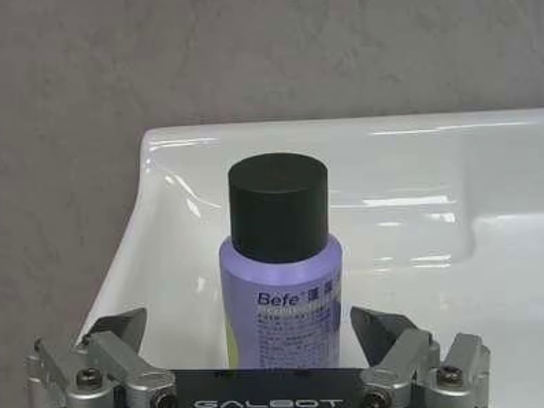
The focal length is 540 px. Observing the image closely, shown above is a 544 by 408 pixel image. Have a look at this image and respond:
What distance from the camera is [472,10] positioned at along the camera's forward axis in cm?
34.9

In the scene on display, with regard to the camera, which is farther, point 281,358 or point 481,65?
point 481,65

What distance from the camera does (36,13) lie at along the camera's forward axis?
13.30 inches

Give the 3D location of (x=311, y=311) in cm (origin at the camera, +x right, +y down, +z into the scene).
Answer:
(1.3, 3.6, 18.3)

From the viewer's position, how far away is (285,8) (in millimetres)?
344

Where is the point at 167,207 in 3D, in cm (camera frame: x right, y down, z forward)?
(-6.5, 0.2, 33.0)

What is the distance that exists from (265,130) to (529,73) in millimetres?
179

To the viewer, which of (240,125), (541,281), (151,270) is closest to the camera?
(151,270)

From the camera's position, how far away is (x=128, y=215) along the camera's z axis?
412 millimetres

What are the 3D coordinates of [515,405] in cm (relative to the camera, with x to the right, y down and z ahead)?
(12.7, 10.6, 29.2)

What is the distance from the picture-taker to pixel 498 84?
1.217 ft

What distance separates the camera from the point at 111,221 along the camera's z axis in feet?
1.360

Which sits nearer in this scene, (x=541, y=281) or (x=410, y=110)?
(x=541, y=281)

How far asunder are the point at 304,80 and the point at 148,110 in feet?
0.362

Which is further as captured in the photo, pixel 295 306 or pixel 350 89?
pixel 350 89

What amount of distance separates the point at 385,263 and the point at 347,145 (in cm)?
7.9

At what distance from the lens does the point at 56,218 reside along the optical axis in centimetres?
41.3

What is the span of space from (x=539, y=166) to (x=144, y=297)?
26.3 centimetres

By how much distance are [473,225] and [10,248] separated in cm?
35.3

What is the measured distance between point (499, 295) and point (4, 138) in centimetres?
34.5

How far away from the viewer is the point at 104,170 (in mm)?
394

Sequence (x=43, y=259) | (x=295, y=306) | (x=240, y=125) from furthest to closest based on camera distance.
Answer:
1. (x=43, y=259)
2. (x=240, y=125)
3. (x=295, y=306)

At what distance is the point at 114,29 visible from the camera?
0.345m
